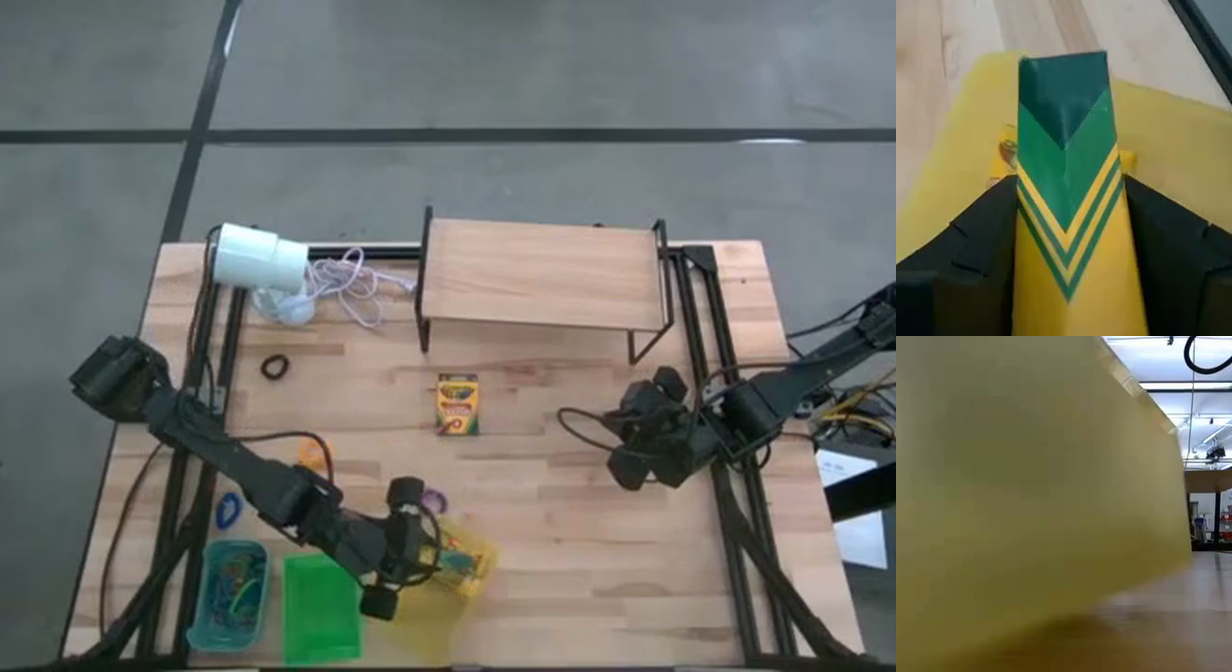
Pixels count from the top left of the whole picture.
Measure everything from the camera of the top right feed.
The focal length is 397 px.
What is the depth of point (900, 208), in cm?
22.5
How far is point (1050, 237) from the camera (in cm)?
8.2
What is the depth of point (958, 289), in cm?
4.5
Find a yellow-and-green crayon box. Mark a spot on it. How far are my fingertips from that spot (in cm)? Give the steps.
Where the fingertips would meet: pixel (1069, 189), depth ≈ 11.0 cm
Yellow-and-green crayon box: pixel (1062, 171), depth ≈ 8.8 cm
Forward = object depth − fingertip depth = 8.8 − 11.0 = -2.2 cm
Right of the fingertips ≈ -0.3 cm
Down from the fingertips ≈ -0.8 cm
Straight-line distance = √(forward² + right² + down²) = √((-2.2)² + (-0.3)² + (-0.8)²) = 2.4 cm
